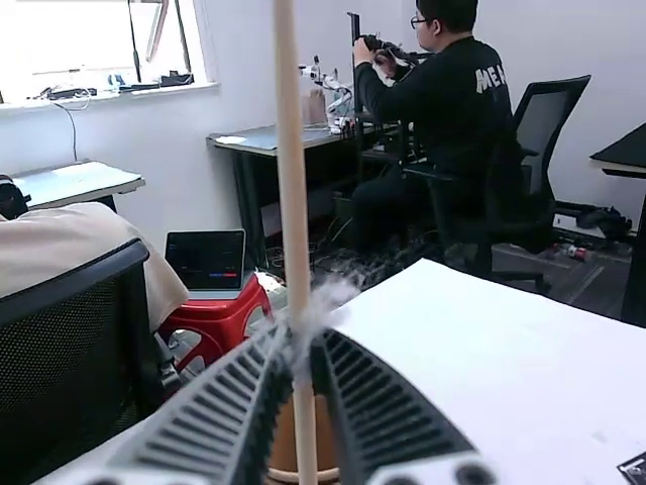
farther object (the spot at pixel (240, 302) | the spot at pixel (187, 59)): The spot at pixel (187, 59)
depth of the spot at pixel (609, 25): 1.9 m
the spot at pixel (414, 372) camera depth: 0.5 m
the spot at pixel (401, 28) distance to camera: 2.5 m
range to the spot at pixel (59, 431): 0.5 m
